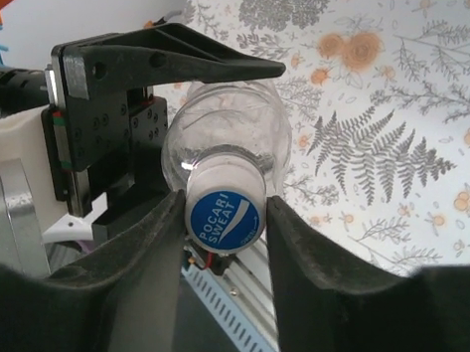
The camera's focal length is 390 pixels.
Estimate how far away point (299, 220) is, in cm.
11.3
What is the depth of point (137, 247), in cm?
9.1
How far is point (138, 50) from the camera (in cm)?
19.7
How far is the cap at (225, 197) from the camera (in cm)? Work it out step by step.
Physical size ~ 3.7 cm
Endpoints: (223, 253), (227, 153)
Apparent size = sqrt((227 - 223)**2 + (253 - 153)**2) = 100 px
Depth = focal length * physical size / apparent size = 390 * 3.7 / 100 = 14.4 cm
